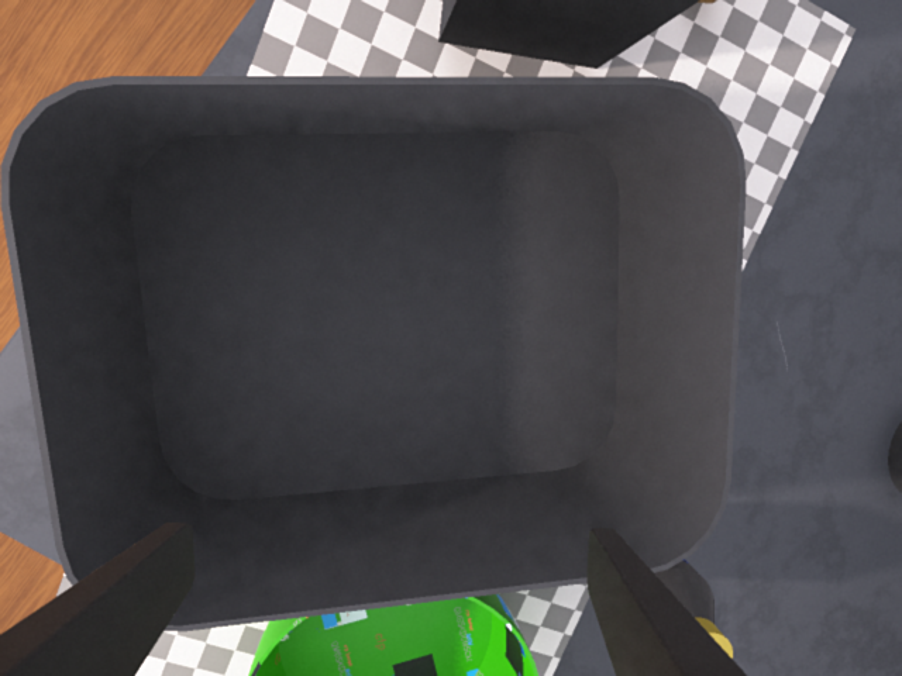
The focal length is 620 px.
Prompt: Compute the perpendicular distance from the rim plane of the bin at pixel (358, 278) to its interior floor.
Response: Approximately 13 centimeters.

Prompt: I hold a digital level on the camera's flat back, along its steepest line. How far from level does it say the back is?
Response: Approximately 13°.

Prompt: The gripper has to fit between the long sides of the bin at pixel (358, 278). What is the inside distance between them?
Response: Approximately 23 centimeters.

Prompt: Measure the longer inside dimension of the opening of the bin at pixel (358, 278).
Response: Approximately 30 centimeters.

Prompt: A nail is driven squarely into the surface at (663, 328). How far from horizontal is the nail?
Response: Approximately 0°.

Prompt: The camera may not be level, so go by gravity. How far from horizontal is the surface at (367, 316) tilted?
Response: Approximately 0°.

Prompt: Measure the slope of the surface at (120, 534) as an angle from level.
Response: Approximately 90°.

